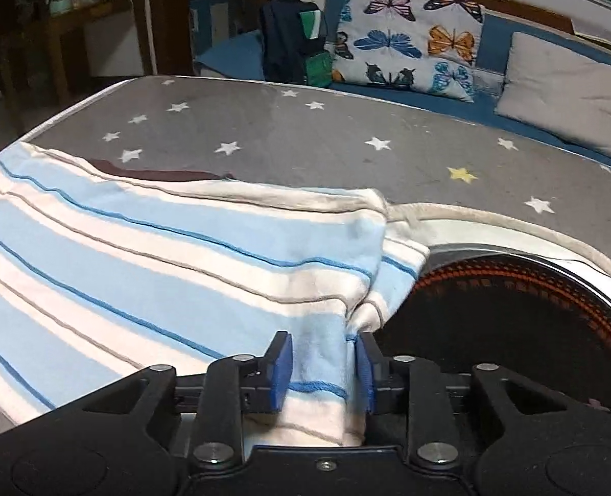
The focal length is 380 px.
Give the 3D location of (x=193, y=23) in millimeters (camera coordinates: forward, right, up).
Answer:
(2527, -897, 1741)

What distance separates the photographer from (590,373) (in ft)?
0.55

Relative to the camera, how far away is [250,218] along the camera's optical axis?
0.785 feet

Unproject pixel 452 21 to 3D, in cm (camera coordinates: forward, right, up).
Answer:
(128.2, 58.5, 92.9)

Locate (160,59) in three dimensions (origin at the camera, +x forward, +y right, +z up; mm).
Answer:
(2227, -995, 1264)

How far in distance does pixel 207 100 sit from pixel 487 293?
39.1 cm

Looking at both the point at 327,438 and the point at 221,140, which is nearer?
the point at 327,438

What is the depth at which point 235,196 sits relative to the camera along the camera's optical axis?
0.26m

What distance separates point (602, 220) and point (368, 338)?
29.2 centimetres

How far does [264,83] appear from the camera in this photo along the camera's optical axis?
1.602 feet

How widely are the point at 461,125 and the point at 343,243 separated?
0.28 metres

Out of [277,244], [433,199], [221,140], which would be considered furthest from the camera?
[221,140]

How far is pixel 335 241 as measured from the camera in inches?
8.39

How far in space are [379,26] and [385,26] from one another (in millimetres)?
28

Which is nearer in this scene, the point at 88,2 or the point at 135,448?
the point at 135,448

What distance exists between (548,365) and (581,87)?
1569 mm

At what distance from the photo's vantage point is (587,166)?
0.34 m

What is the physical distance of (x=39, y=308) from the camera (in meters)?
0.19

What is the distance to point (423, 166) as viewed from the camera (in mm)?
324

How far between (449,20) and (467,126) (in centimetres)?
125.5

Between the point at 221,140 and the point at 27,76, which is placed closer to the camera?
the point at 221,140

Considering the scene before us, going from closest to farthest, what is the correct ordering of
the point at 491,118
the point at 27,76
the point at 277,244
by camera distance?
1. the point at 277,244
2. the point at 491,118
3. the point at 27,76

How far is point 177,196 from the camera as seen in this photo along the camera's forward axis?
0.26 metres
